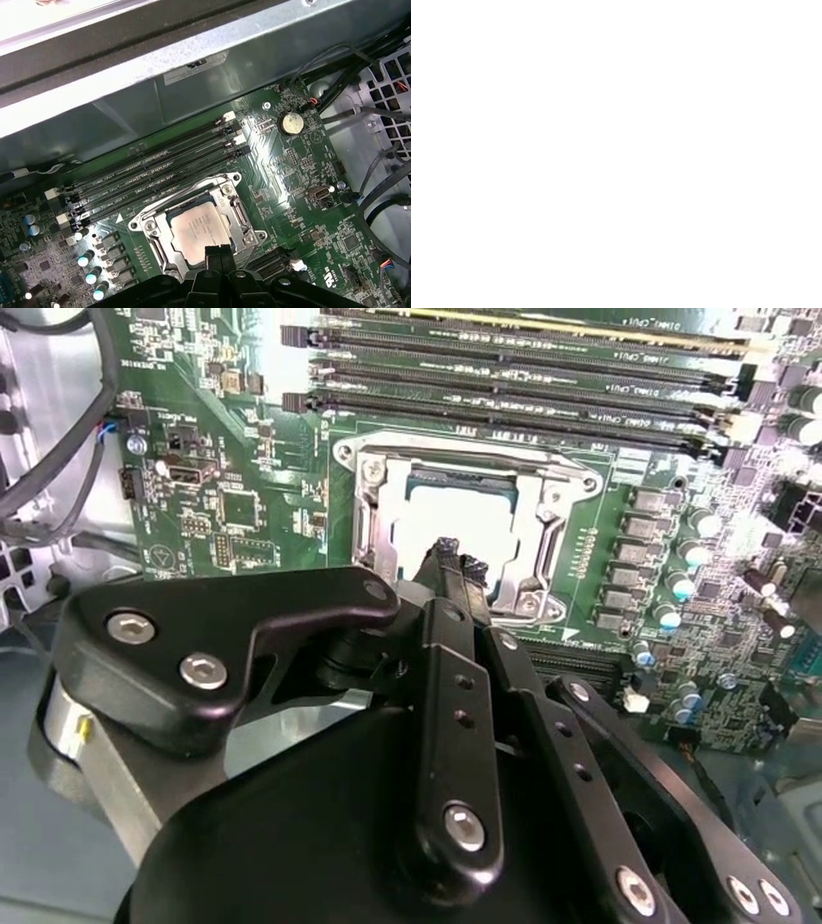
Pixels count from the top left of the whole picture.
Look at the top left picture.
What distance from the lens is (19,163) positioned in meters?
0.15

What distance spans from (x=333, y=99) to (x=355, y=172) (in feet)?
0.25

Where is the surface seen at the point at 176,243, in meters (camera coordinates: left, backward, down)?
(0.022, -0.206, 0.070)

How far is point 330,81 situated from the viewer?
25.4 cm

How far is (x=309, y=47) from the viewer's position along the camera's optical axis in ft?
0.55

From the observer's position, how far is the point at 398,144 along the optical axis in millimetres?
241

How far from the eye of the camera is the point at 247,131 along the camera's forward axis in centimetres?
22.4

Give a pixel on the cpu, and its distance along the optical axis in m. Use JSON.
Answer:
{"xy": [200, 227], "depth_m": 0.207}

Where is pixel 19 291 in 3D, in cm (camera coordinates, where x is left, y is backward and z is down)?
(14.3, -19.5, 10.4)

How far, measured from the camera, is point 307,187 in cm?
23.0

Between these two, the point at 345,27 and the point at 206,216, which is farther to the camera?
the point at 206,216

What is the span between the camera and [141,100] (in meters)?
0.12

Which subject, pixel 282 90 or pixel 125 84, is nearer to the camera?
pixel 125 84

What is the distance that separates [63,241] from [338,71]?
0.973 ft

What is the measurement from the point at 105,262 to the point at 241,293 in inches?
5.71

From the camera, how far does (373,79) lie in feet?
0.78

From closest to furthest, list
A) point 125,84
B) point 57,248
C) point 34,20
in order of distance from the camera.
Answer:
point 125,84
point 57,248
point 34,20

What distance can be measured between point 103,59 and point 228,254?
4.53 inches
